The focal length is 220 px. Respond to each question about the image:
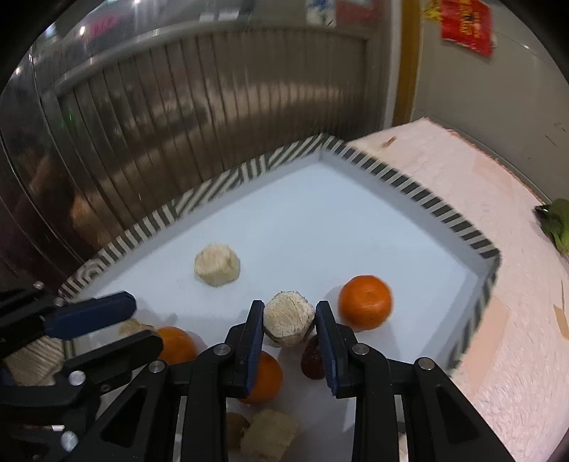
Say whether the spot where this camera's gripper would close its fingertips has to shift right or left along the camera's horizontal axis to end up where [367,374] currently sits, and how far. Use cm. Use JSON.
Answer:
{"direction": "right", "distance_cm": 2.7}

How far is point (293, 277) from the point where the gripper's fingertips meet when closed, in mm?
35

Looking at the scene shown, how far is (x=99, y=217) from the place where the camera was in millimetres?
234

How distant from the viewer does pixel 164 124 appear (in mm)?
231

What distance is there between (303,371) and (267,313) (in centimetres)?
4.2

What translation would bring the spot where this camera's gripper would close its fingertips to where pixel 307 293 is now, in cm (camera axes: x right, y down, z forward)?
(1.4, -0.8, 2.2)

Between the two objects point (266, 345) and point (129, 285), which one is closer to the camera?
point (266, 345)

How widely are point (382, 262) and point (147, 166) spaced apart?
0.32 m

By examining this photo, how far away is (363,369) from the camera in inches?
2.69

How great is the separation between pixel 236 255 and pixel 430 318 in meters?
0.16

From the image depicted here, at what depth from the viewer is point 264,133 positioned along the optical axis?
35.3 centimetres

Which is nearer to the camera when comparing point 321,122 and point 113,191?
point 113,191

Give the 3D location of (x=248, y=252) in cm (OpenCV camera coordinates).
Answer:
(-3.1, 0.0, 17.5)

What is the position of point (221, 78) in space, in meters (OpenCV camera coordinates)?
(-0.094, -0.255, 0.236)

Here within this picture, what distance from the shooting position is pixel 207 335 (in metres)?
0.14

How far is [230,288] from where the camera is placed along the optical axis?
15.7 centimetres

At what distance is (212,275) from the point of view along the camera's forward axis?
14.8 centimetres

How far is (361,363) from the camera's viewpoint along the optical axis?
7.0 centimetres

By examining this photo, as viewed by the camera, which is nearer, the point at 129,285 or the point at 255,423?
the point at 255,423

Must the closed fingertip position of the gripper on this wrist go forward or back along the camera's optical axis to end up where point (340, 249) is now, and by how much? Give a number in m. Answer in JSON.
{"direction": "forward", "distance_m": 0.042}

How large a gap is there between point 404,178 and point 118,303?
23.7 cm

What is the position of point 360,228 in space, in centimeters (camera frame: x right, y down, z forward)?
(6.5, -2.1, 18.3)

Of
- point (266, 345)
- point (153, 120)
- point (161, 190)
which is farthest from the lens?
point (161, 190)

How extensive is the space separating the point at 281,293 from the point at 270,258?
2.11 inches

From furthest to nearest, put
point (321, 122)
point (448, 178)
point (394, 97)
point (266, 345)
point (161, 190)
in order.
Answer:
point (394, 97)
point (321, 122)
point (161, 190)
point (448, 178)
point (266, 345)

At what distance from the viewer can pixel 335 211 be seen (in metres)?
0.20

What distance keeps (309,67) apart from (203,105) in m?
0.22
